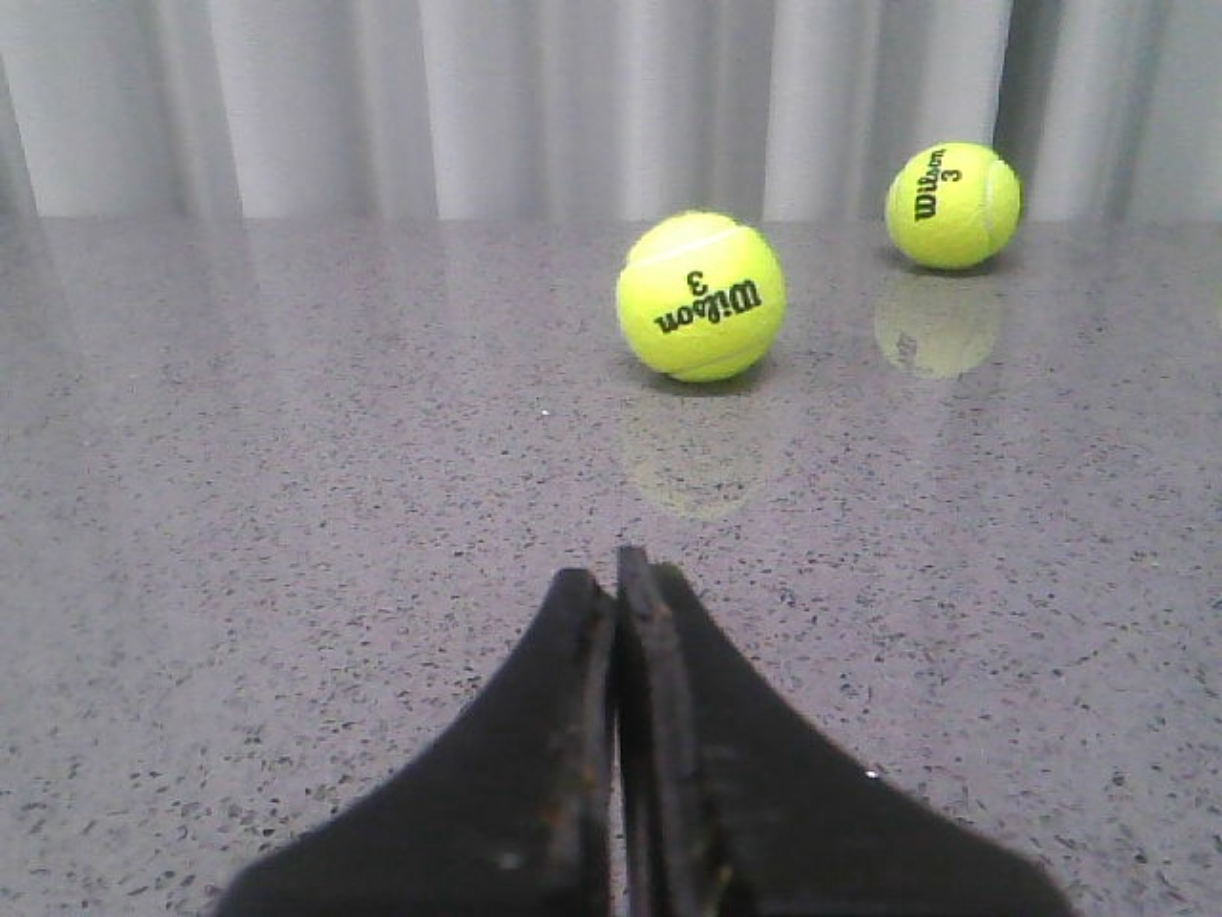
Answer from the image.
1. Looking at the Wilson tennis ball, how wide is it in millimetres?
Just about 67 millimeters.
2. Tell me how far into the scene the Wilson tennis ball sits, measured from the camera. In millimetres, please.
That's 352 millimeters.
